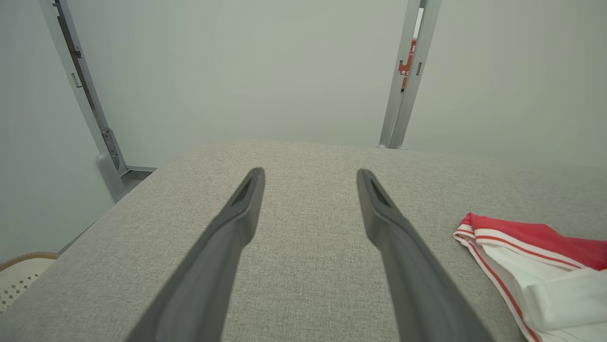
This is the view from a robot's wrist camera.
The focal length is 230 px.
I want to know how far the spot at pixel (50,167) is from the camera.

About 51.1 cm.

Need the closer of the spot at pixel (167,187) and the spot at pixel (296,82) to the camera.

The spot at pixel (167,187).

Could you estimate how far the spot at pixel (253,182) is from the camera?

About 9.3 cm.

